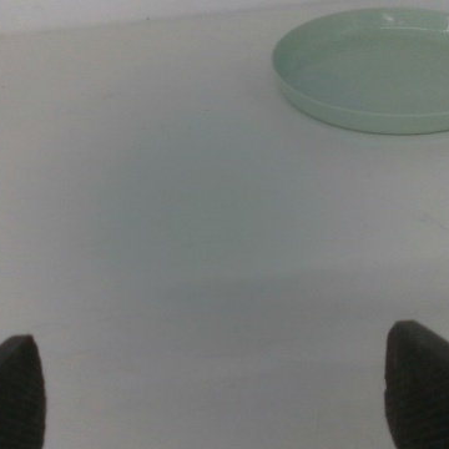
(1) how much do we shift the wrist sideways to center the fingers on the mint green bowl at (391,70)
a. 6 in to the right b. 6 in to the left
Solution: a.
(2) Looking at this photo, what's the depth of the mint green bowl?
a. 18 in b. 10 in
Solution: a.
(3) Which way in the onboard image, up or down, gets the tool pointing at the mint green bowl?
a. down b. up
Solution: b.
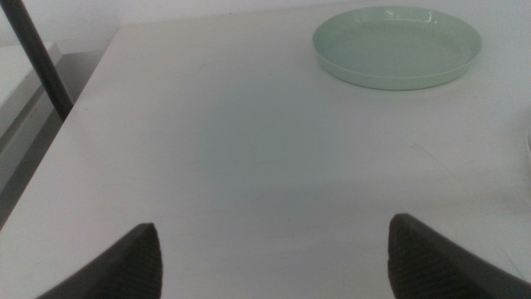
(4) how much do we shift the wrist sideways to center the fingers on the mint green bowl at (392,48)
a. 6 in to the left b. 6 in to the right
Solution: b.
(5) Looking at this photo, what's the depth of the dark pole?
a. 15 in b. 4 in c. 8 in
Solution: a.
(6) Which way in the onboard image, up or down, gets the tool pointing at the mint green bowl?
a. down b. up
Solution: b.
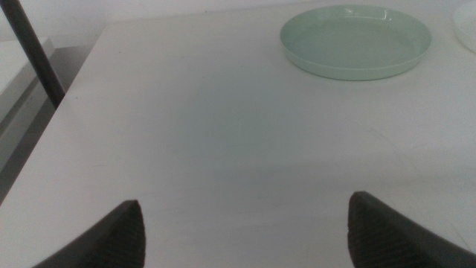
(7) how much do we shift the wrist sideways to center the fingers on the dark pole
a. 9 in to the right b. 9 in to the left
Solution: b.
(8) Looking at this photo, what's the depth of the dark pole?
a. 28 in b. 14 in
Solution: b.
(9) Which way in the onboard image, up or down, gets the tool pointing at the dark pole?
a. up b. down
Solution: a.
